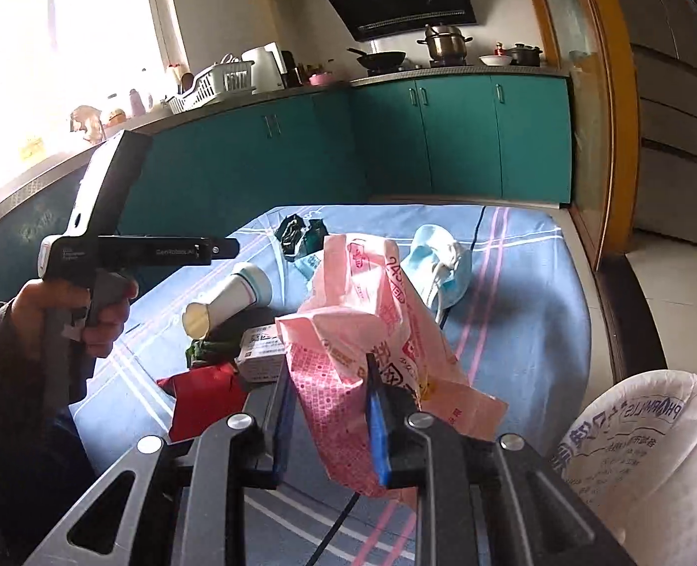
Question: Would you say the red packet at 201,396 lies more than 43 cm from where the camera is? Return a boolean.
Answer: False

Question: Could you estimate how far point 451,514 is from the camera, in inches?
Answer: I'd say 1.8 in.

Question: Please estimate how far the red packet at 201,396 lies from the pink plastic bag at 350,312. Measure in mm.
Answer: About 140 mm apart.

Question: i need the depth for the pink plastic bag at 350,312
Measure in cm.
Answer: It's 11.5 cm away.

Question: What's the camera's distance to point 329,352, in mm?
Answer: It's about 103 mm away.

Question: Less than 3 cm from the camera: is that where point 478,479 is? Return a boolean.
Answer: False

